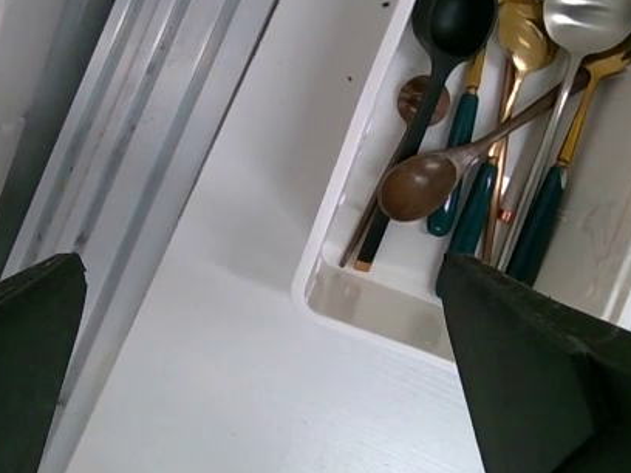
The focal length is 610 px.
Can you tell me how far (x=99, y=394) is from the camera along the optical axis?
1.314ft

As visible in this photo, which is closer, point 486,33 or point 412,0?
point 412,0

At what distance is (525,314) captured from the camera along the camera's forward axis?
4.00 inches

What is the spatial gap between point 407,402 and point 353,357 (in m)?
0.04

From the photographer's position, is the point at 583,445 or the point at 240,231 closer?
the point at 583,445

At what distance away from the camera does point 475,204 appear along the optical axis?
353 mm

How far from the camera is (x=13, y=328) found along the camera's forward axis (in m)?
0.11

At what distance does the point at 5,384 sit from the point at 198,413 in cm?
29.5

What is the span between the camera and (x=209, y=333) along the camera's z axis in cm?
38.2

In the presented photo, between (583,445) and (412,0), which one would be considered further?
(412,0)

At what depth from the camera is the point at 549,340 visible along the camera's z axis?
91mm

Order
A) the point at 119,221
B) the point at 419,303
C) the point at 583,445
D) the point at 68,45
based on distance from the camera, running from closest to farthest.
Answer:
the point at 583,445, the point at 419,303, the point at 119,221, the point at 68,45

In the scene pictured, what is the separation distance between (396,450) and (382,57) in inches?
9.53

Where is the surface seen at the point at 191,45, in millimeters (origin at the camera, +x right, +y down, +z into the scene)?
(-81, -124, 382)

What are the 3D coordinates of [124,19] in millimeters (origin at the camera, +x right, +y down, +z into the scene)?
(-130, -147, 395)

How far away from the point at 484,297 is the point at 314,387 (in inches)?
11.04

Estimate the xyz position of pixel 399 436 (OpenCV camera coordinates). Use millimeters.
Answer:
(52, 123, 385)

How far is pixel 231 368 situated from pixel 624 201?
0.24m

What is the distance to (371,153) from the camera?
1.191 ft

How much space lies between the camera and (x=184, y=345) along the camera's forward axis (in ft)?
1.26

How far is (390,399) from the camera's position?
383 millimetres

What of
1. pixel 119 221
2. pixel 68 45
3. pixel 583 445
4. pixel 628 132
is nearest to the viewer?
pixel 583 445

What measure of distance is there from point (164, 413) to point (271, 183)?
0.16 m
